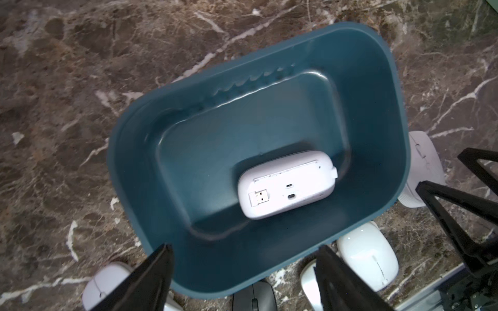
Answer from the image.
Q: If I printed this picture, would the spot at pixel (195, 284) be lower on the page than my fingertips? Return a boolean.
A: true
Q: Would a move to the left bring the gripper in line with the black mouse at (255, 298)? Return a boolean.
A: false
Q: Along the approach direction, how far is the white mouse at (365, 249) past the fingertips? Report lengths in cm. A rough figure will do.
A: 8
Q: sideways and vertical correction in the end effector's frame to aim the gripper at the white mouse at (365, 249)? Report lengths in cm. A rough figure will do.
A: right 16, down 11
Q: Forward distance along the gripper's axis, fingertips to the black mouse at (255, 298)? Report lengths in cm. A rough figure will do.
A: 5
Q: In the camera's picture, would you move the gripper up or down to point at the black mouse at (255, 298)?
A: down
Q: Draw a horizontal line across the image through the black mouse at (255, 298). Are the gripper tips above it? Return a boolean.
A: true
